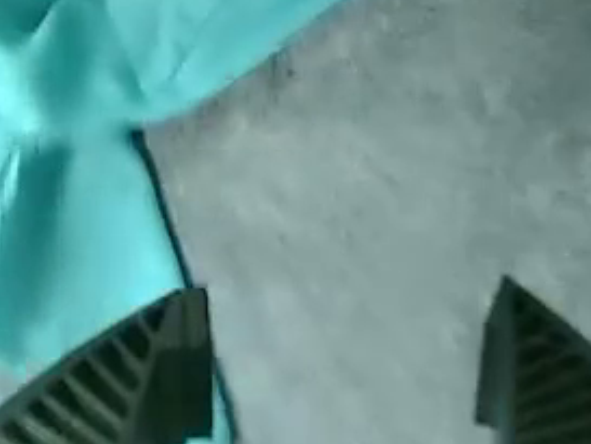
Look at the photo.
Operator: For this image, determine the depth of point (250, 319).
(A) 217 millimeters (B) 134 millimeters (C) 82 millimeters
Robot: A
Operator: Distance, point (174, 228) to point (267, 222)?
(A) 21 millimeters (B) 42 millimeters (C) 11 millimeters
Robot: A
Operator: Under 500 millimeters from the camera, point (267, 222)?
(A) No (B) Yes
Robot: B
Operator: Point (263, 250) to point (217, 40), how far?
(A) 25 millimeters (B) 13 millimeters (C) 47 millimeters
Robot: C
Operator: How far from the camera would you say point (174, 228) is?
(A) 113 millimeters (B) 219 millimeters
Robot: B
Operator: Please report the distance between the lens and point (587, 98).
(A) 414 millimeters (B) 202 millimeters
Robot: B
